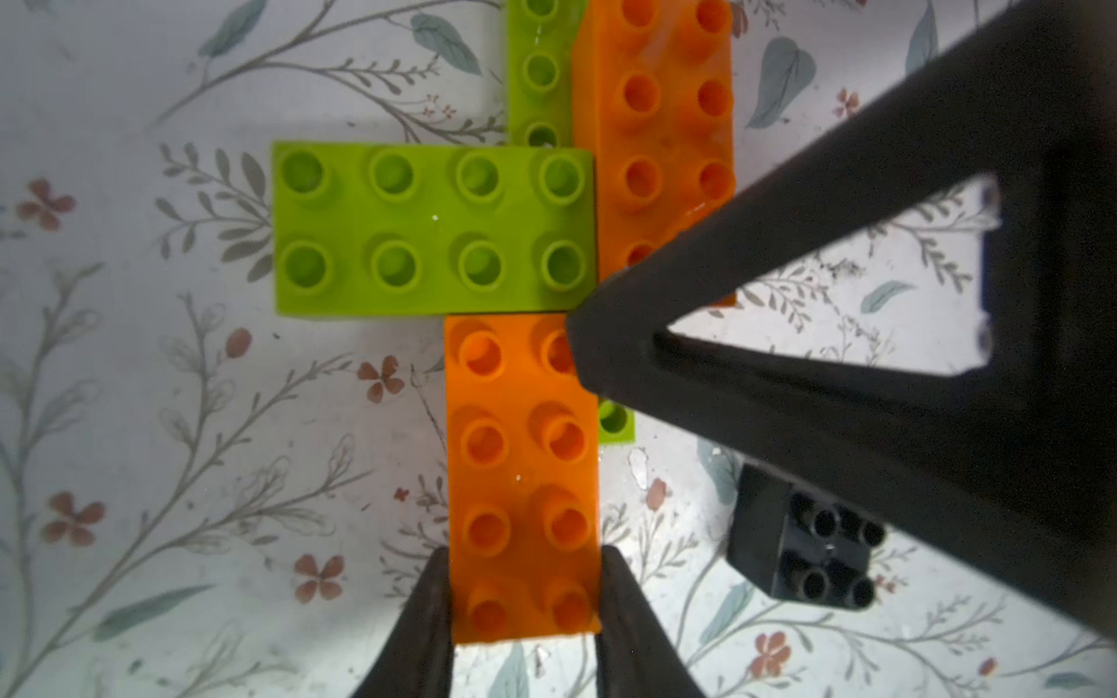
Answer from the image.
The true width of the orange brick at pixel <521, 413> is 0.031 meters.
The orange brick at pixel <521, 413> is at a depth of 0.082 meters.
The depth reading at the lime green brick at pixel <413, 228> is 0.081 meters.
